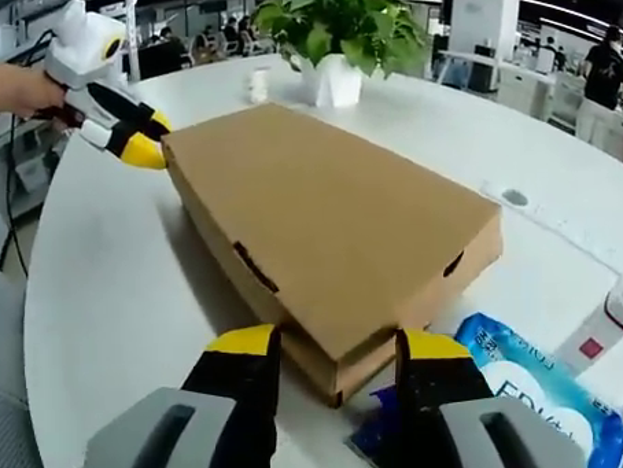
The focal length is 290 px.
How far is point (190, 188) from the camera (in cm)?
18.5
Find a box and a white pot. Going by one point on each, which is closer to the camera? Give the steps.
Box: at (345, 243), depth ≈ 13.9 cm
White pot: at (332, 85), depth ≈ 61.4 cm
Compare the depths: 13.9 < 61.4
Closer: box
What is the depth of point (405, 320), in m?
0.114
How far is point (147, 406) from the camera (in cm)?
4.6
